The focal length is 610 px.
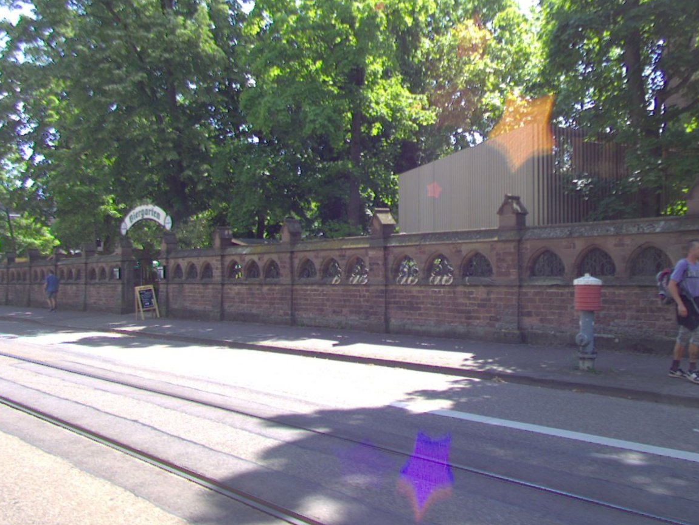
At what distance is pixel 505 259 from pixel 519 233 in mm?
555

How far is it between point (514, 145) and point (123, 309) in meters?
16.9

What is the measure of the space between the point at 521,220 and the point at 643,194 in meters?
3.23

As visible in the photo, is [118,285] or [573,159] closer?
[573,159]

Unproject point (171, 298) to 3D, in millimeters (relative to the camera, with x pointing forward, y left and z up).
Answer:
(21399, 6014, -1187)

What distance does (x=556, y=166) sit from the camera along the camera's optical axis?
13.1 metres

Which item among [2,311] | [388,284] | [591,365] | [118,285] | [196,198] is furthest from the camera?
[2,311]

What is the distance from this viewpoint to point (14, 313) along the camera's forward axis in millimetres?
28814

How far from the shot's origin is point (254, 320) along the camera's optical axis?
17.8 metres

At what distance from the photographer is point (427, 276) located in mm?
13208

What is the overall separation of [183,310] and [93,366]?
10218 mm

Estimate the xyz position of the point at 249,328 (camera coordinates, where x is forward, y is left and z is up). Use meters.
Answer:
(16.99, 2.72, -1.77)

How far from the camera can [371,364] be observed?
10761mm

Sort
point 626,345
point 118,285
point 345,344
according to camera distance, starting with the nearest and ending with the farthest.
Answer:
1. point 626,345
2. point 345,344
3. point 118,285

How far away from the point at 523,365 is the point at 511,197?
17.5 ft

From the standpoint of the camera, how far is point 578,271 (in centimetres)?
1069

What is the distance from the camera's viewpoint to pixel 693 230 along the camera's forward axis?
9096 millimetres

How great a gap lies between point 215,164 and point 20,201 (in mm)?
18701

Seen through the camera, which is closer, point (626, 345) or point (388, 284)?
point (626, 345)

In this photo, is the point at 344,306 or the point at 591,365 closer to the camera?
the point at 591,365

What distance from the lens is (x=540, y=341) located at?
1108 cm

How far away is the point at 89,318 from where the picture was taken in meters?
24.0

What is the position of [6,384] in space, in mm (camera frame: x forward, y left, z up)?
(9115, 4860, -1694)
